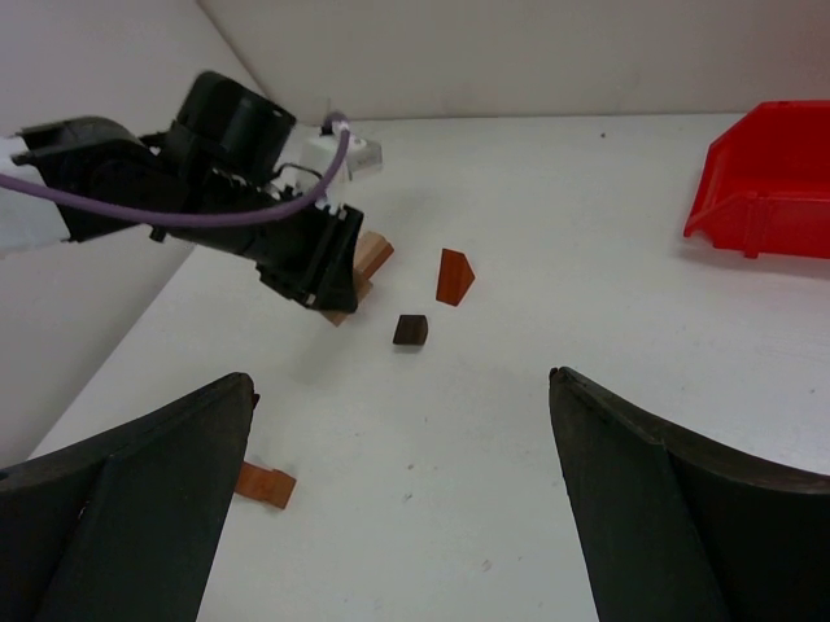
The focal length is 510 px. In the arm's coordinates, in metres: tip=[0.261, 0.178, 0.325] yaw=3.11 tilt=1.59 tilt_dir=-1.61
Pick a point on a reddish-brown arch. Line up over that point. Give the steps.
Reddish-brown arch: pixel (266, 486)
Spot straight below the gripper: (569, 599)
Error right in the image ~ -0.265 m
Error up in the image ~ 0.115 m
Image right, in the arm's axes = (cos(yaw), sin(yaw)) = (cos(3.11), sin(3.11)) = (-1.000, 0.032)
Image up, in the arm's axes = (-sin(yaw), cos(yaw)) = (-0.032, -1.000)
Move = error right * image right + error up * image up = -0.265 * (-1.000, 0.032) + 0.115 * (-0.032, -1.000) = (0.261, -0.123) m
New position = tip + move = (0.261, 0.178) + (0.261, -0.123) = (0.522, 0.055) m
Distance to move = sqrt(0.261**2 + (-0.123)**2) = 0.289 m
Already lined up (within 0.02 m)? 0.289 >= 0.02, so no
